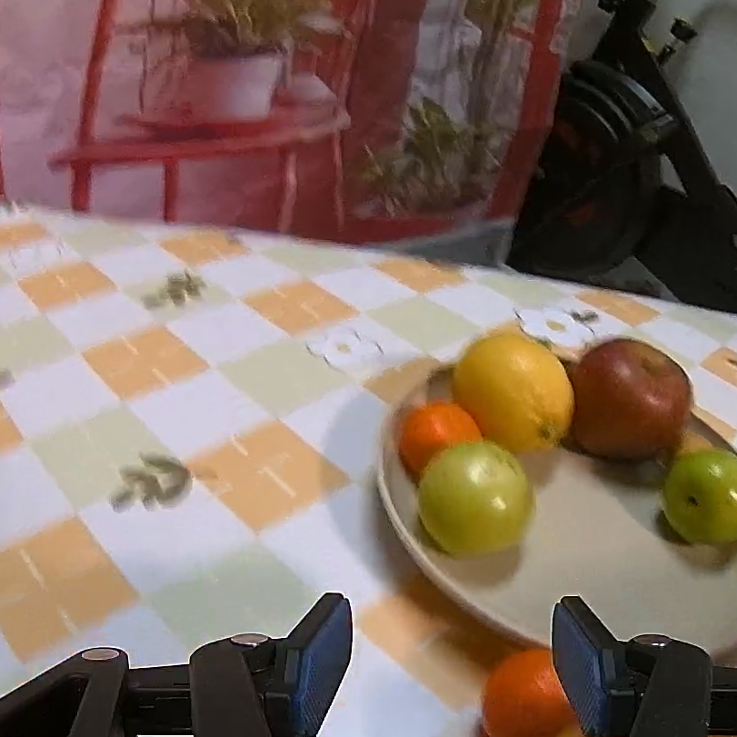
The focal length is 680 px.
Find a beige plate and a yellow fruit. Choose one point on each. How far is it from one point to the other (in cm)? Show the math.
Beige plate: pixel (601, 542), depth ≈ 30.2 cm
Yellow fruit: pixel (510, 383), depth ≈ 30.5 cm
Difference across the image ≈ 8.3 cm
Depth difference = 30.5 - 30.2 = 0.3 cm
Distance = √(difference across the image² + depth difference²) = √(8.3² + 0.3²) = 8.3 cm
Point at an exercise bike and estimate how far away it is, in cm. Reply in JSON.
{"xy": [601, 214], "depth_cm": 135.5}
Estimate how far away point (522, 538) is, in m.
0.29
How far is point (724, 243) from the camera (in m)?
1.18
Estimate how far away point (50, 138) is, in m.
0.61
